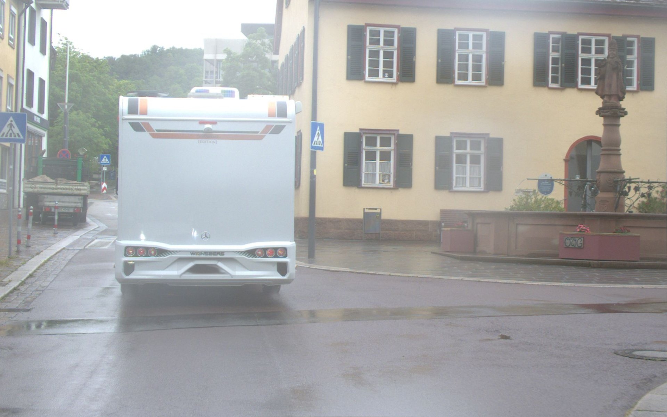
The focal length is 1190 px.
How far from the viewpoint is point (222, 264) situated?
14.4 m

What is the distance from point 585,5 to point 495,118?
4153mm

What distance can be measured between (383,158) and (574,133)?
7.01 m

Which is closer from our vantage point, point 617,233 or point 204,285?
point 204,285

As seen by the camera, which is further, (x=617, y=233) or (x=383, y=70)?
(x=383, y=70)

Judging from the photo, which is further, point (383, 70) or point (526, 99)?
point (383, 70)

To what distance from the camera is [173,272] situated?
1438 cm

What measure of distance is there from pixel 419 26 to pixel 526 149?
4722 mm

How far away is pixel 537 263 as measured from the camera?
76.6ft

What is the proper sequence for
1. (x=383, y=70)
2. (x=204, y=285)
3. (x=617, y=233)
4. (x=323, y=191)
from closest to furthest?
(x=204, y=285), (x=617, y=233), (x=323, y=191), (x=383, y=70)

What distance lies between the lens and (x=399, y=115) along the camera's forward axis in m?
34.3

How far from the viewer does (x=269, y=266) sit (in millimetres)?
14526

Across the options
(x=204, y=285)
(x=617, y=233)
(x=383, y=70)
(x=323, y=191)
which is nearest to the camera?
(x=204, y=285)

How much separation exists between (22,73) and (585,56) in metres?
30.0

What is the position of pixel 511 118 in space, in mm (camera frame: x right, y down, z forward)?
(5247, -2491, 34730)

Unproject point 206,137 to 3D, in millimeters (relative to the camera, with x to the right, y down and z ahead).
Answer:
(-1527, -809, 14511)

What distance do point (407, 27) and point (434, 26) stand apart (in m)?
0.79

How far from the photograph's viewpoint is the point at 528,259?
77.4 ft

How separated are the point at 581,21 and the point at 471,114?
4.29 metres

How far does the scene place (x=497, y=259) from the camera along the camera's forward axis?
78.6ft

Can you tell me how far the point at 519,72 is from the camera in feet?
114

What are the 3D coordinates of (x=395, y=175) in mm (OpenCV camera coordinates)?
(1843, -833, 34419)

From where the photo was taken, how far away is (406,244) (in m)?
34.2
